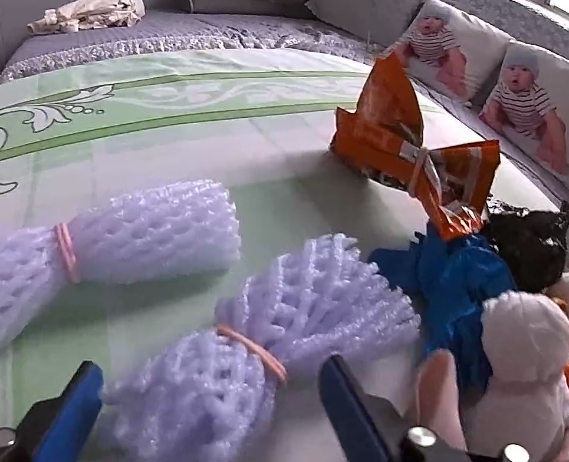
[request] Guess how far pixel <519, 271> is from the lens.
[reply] 162 mm.
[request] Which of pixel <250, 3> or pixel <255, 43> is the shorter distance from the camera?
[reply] Pixel <255, 43>.
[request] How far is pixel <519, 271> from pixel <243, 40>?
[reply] 1213 mm.
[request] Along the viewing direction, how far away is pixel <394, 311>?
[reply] 140 mm.
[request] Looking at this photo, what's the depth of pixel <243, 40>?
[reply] 1137 mm.
